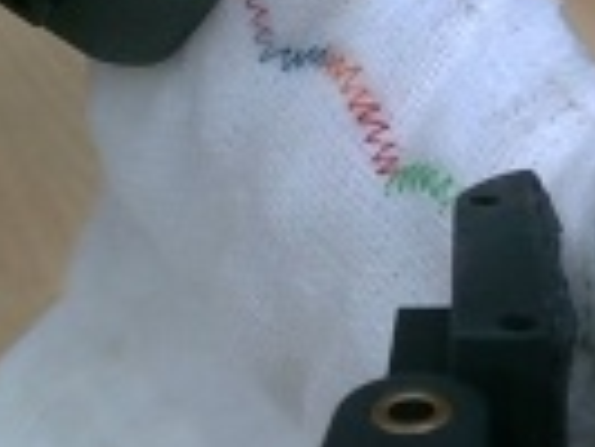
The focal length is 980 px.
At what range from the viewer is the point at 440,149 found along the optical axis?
0.350 ft

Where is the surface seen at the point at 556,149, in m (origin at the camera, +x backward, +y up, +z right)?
(-0.099, 0.008, 0.027)

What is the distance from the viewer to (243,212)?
0.133 metres

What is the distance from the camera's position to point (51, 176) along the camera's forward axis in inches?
10.85

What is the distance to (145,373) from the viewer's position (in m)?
0.232

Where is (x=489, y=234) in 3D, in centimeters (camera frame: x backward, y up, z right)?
(-8.4, -0.1, 1.7)

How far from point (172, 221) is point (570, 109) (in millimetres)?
70

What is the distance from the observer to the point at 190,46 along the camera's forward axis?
0.146 m

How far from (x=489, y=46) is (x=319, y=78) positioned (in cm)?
2.2

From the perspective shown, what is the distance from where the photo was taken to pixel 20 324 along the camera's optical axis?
250mm

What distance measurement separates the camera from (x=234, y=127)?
0.433 feet

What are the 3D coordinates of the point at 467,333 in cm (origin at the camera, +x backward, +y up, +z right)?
(-7.1, -0.8, 1.3)

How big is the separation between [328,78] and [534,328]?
5.9cm

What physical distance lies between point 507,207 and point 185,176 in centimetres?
6.9

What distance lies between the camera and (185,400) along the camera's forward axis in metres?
0.226

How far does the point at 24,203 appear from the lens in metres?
0.271
